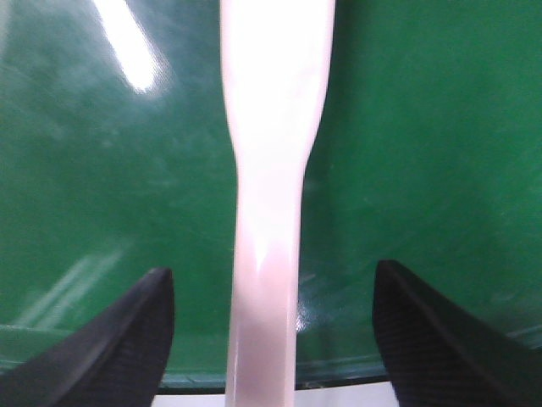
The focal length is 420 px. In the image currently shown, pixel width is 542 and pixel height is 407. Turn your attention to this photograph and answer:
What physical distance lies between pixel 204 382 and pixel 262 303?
0.11 m

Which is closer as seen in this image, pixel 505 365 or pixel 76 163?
pixel 505 365

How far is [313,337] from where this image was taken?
0.24 m

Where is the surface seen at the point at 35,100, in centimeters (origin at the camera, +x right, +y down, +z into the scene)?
(-11.4, -4.3, 20.3)

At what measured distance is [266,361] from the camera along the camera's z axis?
0.480ft

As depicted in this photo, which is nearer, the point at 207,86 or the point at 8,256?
the point at 207,86

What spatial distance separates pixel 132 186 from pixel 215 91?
0.214 feet

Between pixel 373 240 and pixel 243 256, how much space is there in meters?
0.10

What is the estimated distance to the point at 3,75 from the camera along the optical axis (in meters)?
0.20

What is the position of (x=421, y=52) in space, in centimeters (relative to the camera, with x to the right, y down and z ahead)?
(7.1, -6.5, 20.0)

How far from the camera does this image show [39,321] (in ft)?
0.76

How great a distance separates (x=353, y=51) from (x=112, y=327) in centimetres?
16.3

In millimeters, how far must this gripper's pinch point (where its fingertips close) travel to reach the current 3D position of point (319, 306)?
121

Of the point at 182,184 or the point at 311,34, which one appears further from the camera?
the point at 182,184

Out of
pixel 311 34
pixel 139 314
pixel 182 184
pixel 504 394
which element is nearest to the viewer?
pixel 504 394

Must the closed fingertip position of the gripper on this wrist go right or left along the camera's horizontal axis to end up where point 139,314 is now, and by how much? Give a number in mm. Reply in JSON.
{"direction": "left", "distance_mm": 29}

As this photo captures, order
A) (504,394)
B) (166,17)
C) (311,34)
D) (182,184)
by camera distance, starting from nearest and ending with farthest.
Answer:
1. (504,394)
2. (311,34)
3. (166,17)
4. (182,184)

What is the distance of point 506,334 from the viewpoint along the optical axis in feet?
0.80

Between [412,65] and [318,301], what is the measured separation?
0.430ft

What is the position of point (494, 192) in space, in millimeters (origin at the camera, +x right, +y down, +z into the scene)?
(115, 1, 220)

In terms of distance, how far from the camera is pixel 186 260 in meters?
0.23

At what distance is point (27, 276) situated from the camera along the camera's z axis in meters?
0.23

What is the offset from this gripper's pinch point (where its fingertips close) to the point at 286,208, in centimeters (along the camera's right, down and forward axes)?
(0.5, -2.4, 2.7)

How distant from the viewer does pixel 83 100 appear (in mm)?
203

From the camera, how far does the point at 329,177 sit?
0.704ft

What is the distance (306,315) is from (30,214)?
0.509ft

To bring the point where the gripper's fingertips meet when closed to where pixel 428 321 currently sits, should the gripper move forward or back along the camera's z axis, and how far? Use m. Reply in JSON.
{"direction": "back", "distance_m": 0.035}
